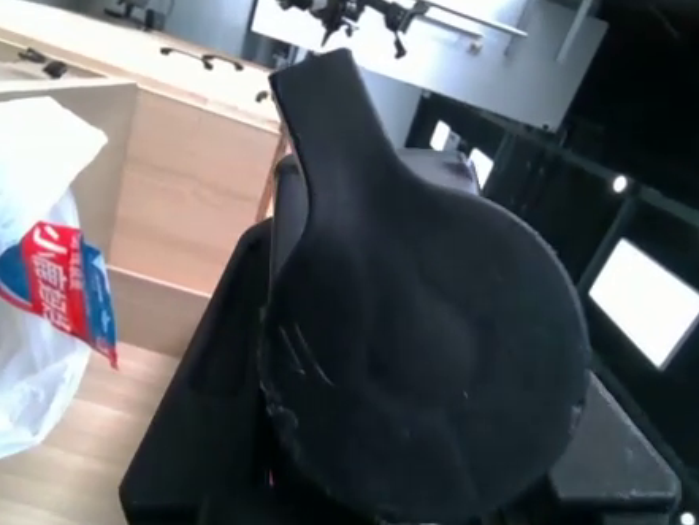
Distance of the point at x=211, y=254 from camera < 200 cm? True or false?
true
